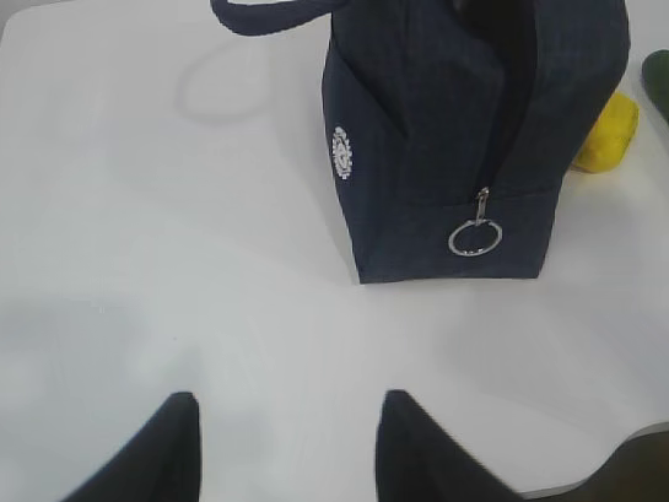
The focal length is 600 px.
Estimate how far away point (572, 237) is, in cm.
42.0
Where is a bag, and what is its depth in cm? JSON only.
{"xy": [463, 104], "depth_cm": 29.6}
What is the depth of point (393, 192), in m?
0.342
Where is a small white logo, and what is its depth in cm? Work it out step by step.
Pixel: (343, 152)
Edges: (339, 126), (344, 179)
Apparent size = √((344 − 339)² + (179 − 126)²) = 53 px
Real size ≈ 3.4 cm
Depth = focal length × real size / apparent size = 600 × 3.4 / 53 = 38.5 cm
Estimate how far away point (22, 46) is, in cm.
62.6
